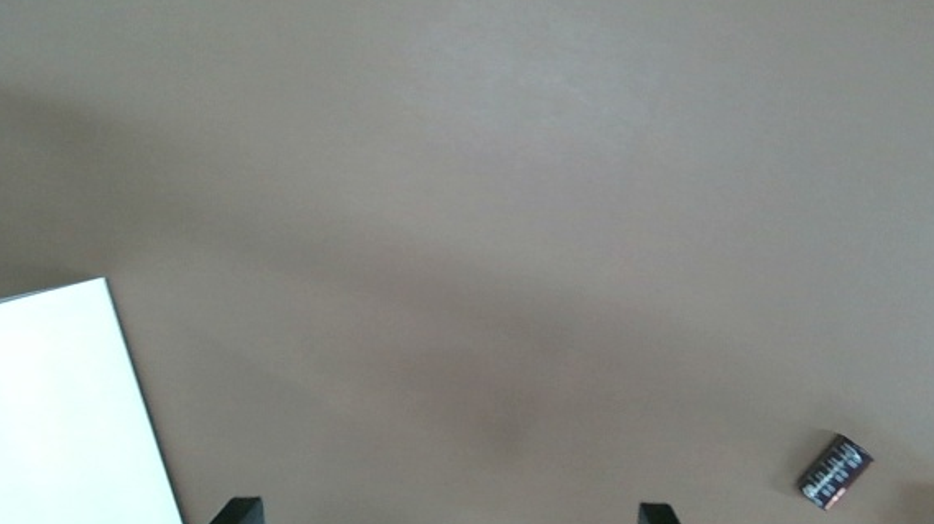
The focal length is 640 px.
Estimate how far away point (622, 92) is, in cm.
49.8
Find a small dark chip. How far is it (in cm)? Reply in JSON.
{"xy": [844, 460], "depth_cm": 53.4}
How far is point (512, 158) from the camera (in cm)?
50.9
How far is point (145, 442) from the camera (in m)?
0.54
